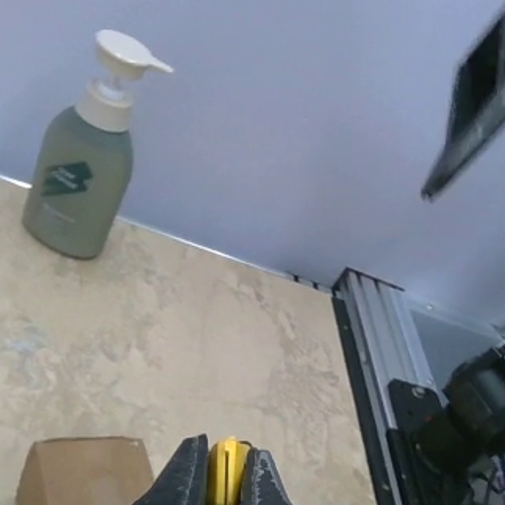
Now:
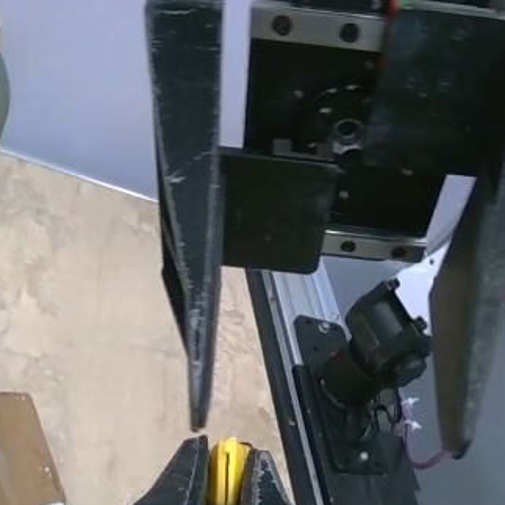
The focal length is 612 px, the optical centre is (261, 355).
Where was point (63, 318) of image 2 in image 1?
[168, 371]
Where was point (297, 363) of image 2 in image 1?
[391, 427]
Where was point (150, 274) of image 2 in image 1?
[248, 334]
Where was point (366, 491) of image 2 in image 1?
out of view
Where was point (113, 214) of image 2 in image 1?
[215, 277]
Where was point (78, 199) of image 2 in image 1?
[184, 262]
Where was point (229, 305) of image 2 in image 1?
[324, 367]
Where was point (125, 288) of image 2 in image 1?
[226, 346]
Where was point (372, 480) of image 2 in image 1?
out of view
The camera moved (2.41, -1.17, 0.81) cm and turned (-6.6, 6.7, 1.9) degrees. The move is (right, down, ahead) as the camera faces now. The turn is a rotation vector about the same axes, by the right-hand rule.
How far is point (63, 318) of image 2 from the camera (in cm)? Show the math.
Same point in image 1: (168, 371)
Lens distortion: small
Without the rotation = (168, 371) rotated by (6.6, -6.7, -1.9) degrees = (92, 304)
Disparity in x = 92 - 63 = 29 px
Pixels from centre = 92 - 261 = -169 px
Depth = (focal length * move right - pixels from centre * move ahead) / disparity = (612 * 2.41 - (-169) * 0.81) / 29 = (1474.92 - (-136.89)) / 29 = 1611.81 / 29 = 55.6 cm
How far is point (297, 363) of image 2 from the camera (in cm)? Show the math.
Same point in image 1: (391, 427)
Lens distortion: small
Without the rotation = (391, 427) rotated by (6.6, -6.7, -1.9) degrees = (318, 352)
Disparity in x = 318 - 297 = 21 px
Pixels from centre = 318 - 261 = 57 px
Depth = (focal length * move right - pixels from centre * move ahead) / disparity = (612 * 2.41 - 57 * 0.81) / 21 = (1474.92 - 46.17) / 21 = 1428.75 / 21 = 68.0 cm
